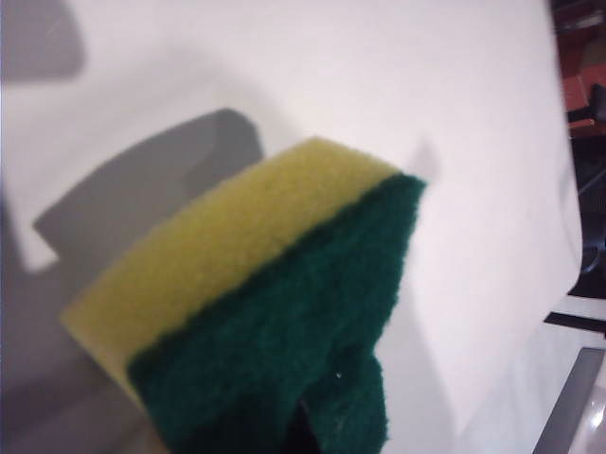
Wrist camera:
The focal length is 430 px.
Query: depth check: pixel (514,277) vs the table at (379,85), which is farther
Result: pixel (514,277)
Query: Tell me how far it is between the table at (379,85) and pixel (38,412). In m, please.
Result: ~0.183 m
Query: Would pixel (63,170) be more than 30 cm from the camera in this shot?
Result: nope
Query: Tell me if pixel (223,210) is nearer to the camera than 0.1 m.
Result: yep
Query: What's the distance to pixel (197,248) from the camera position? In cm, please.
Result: ~7.1 cm
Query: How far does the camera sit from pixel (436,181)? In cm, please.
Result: ~24.4 cm
